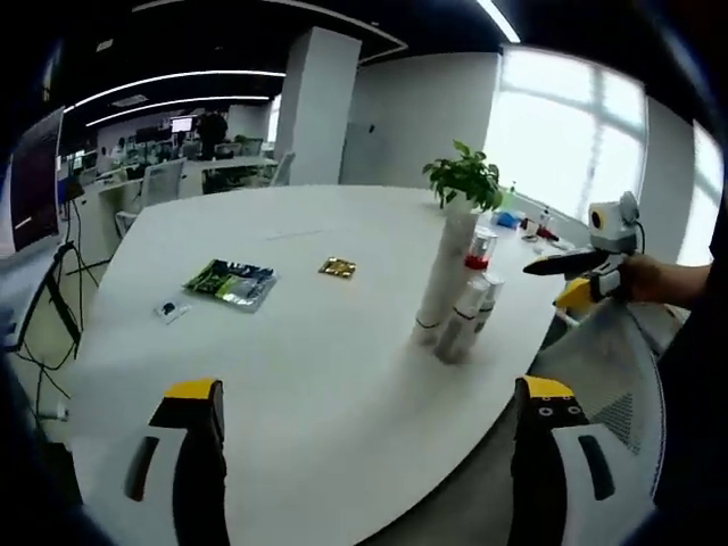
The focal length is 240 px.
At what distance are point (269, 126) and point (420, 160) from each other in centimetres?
471.5

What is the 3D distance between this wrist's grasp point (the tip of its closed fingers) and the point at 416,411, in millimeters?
162

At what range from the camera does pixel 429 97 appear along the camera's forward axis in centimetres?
241.5

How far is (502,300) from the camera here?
470 mm

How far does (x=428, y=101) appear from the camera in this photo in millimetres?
2447

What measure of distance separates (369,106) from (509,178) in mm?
2434

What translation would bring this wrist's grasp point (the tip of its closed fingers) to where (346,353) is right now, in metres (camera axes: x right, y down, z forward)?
(-0.027, 0.053, 0.173)

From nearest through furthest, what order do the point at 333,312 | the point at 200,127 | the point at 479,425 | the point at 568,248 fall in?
the point at 479,425
the point at 333,312
the point at 568,248
the point at 200,127

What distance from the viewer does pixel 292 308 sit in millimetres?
354

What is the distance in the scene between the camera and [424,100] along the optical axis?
2.474 m

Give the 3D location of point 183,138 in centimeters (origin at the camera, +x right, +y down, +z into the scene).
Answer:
(-369.3, -267.9, 315.5)

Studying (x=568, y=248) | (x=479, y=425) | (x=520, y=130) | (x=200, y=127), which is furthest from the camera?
(x=200, y=127)

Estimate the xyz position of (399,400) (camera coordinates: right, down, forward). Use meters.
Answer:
(0.035, 0.145, 0.245)

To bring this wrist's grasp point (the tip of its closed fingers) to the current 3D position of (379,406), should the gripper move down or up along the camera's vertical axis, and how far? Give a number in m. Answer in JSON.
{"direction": "down", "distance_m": 0.096}

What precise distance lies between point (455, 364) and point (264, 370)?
0.250 meters

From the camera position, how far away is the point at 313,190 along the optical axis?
1065 millimetres

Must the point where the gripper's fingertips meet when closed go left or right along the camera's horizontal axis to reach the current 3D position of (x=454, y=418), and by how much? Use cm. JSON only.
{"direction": "right", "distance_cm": 10.1}

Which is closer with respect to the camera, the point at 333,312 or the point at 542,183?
the point at 333,312

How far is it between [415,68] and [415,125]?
0.935 m

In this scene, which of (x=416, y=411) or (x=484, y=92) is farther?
(x=484, y=92)

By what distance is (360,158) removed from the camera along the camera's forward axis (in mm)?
3563

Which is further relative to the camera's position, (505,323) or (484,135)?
(484,135)

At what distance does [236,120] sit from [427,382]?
269.07 inches

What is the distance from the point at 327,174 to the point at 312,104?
3.294 feet

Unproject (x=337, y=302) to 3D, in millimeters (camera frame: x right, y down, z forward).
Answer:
(-52, 47, 388)

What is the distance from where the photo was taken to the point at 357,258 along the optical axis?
0.530 meters

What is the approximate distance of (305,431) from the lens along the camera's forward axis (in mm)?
195
